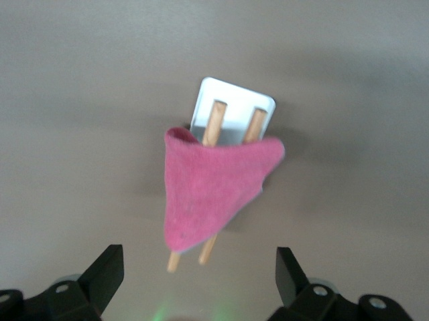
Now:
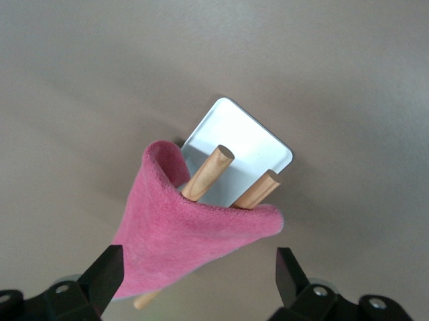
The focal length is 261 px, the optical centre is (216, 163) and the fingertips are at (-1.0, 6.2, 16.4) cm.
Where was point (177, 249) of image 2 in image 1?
[215, 189]
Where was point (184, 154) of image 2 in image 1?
[193, 134]
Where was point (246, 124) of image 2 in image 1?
[230, 90]
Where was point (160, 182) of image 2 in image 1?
[185, 145]
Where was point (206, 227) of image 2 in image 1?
[227, 161]
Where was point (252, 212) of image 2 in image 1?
[257, 143]
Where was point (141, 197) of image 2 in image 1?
[175, 166]
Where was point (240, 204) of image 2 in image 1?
[246, 139]
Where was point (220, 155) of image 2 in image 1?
[217, 105]
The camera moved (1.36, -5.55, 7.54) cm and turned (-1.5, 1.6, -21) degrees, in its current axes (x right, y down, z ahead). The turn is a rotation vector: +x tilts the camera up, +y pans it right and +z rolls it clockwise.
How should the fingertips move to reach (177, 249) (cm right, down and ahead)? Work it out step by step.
Same point in image 1: (215, 189)
Lens distortion: small
Corrected for the turn = (215, 189) rotated by (1.5, -1.6, 21) degrees = (200, 179)
Parallax in y = 179 − 249 = -70 px
Pixels from centre = 179 − 163 = 16 px
Depth = (focal length × move down − pixels from centre × move ahead) / parallax = (261 × (-5.55) − 16 × 7.54) / (-70) = (-1448.55 − 120.64) / (-70) = -1569.19 / (-70) = 22.4 cm
Right of the camera = (x − centre x) × depth / focal length = (177 − 216) × 22.4 / 261 = -3.3 cm
Down from the camera = (y − centre y) × depth / focal length = (249 − 163) × 22.4 / 261 = 7.4 cm
Offset = (right, down, depth) − fingertips = (-3.3, 7.4, 22.4) − (-1.0, 6.2, 16.4) = (-2.3, 1.2, 6.0) cm
Would closing now pinch that exact spot? no
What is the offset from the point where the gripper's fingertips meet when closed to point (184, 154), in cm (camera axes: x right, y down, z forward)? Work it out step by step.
Same point in image 1: (193, 134)
Lens distortion: small
Corrected for the turn = (193, 134) rotated by (1.5, -1.6, 21) degrees = (199, 119)
Parallax in y = 119 − 154 = -35 px
Pixels from centre = 119 − 163 = -44 px
Depth = (focal length × move down − pixels from centre × move ahead) / parallax = (261 × (-5.55) − (-44) × 7.54) / (-35) = (-1448.55 − (-331.76)) / (-35) = -1116.79 / (-35) = 31.9 cm
Right of the camera = (x − centre x) × depth / focal length = (184 − 216) × 31.9 / 261 = -3.9 cm
Down from the camera = (y − centre y) × depth / focal length = (154 − 163) × 31.9 / 261 = -1.1 cm
Offset = (right, down, depth) − fingertips = (-3.9, -1.1, 31.9) − (-1.0, 6.2, 16.4) = (-2.9, -7.3, 15.5) cm
Would closing now pinch that exact spot? no
